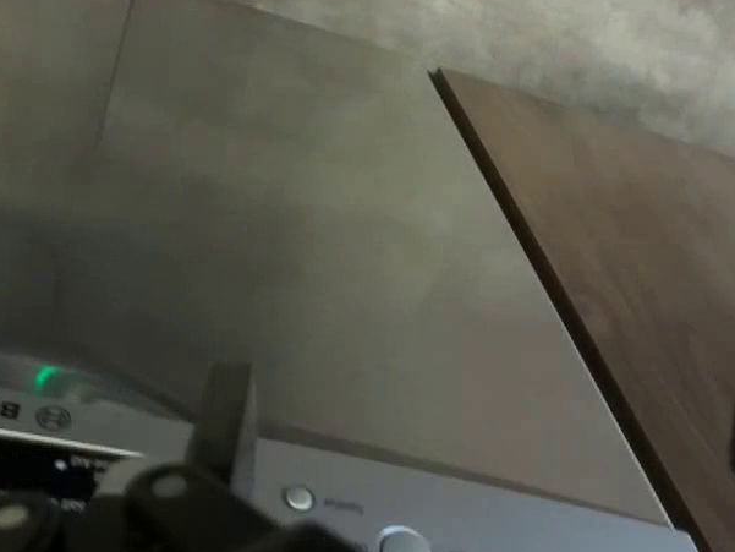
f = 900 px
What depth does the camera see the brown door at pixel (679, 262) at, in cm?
69.0cm.
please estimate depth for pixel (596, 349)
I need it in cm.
52.6cm.
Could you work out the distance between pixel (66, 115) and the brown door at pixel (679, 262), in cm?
45.4cm.
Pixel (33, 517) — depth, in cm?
10.5cm.
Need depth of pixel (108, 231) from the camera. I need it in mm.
443mm.
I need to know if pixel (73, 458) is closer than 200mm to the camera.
No.
